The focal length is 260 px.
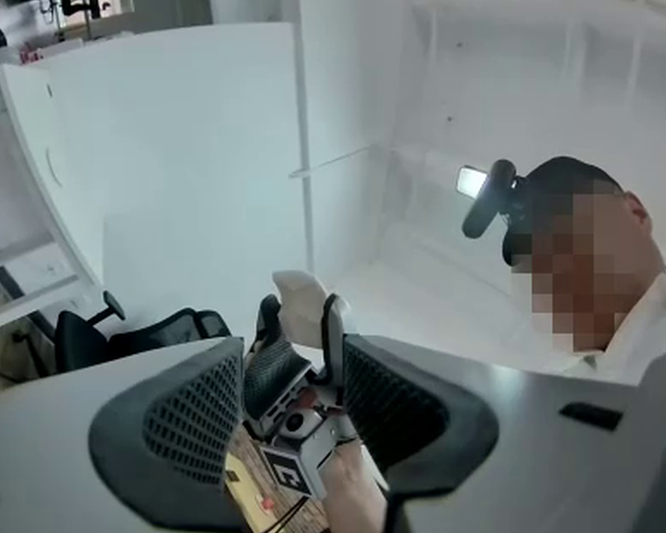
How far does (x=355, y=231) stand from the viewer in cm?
259.4

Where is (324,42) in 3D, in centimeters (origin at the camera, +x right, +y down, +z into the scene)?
(-1.9, -144.1, 128.6)

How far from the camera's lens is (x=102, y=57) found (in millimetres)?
653

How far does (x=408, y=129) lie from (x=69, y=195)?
2551mm

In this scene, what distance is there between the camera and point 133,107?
891 millimetres

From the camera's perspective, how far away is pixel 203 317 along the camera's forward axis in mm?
1495

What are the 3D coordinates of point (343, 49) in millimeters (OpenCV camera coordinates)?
(112, -1484, 1398)

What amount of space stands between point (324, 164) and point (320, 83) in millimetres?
608

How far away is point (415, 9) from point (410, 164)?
56.18 inches

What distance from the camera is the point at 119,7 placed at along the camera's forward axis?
2.288m

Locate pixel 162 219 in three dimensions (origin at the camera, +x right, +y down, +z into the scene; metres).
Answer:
(-1.015, -0.247, 1.338)

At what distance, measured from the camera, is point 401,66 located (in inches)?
71.01

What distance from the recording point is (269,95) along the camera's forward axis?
1330mm

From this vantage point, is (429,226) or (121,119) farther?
(429,226)

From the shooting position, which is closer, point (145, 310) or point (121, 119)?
point (121, 119)

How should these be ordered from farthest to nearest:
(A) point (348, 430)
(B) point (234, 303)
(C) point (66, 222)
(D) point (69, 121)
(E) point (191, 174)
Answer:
(B) point (234, 303) > (E) point (191, 174) > (D) point (69, 121) > (C) point (66, 222) > (A) point (348, 430)

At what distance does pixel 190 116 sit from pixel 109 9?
17.122ft

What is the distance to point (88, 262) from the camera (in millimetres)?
699

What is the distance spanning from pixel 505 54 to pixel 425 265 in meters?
2.078

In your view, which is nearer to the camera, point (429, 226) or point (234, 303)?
point (234, 303)

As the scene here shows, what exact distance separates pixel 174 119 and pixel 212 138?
0.810 feet

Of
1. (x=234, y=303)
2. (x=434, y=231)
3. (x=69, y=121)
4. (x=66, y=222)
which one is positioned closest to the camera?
(x=66, y=222)

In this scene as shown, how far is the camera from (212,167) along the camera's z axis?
4.488 feet
